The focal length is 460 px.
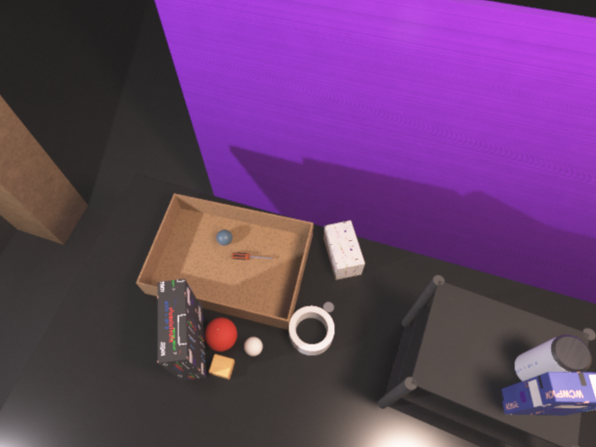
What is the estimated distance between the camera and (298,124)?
1459 millimetres

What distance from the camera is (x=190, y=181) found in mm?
2348

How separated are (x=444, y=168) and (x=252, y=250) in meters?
0.66

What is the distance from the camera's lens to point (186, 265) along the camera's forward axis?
1188mm

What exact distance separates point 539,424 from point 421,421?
0.31 m

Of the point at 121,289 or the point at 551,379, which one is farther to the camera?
the point at 121,289

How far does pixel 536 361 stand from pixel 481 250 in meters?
1.12

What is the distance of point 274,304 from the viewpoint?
3.748ft

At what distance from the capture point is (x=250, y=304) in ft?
3.75

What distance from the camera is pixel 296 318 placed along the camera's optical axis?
1.08 metres

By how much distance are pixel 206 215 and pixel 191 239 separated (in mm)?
83

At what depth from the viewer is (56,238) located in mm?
2117

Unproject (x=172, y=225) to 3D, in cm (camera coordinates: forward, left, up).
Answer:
(123.2, 34.5, -0.7)

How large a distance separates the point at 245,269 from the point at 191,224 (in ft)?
0.67

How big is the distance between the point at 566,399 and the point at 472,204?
100.2 cm

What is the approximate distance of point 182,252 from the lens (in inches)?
47.48

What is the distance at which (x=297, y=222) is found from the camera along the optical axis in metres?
1.17

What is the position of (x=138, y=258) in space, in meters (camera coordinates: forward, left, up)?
(1.200, 0.428, -0.093)

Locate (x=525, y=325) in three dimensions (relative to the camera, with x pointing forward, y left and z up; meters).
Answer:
(0.833, -0.391, -0.176)
